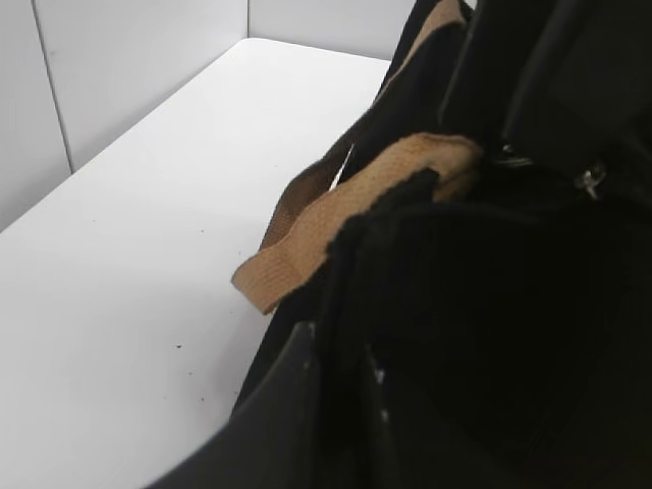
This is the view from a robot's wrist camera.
point column 126, row 292 depth value = 29 centimeters
point column 264, row 103 range from camera = 53 centimeters
foreground pick, point column 219, row 450 vs point column 239, row 56 = point column 219, row 450
d(point column 264, row 103, point column 265, row 417) = 49 centimeters
point column 57, row 374-point column 265, row 417 closer to camera = point column 265, row 417
Distance (point column 126, row 292, point column 239, row 56) = 45 centimeters
distance from point column 155, row 210 to point column 219, row 450 = 31 centimeters
point column 155, row 210 observed depth = 36 centimeters
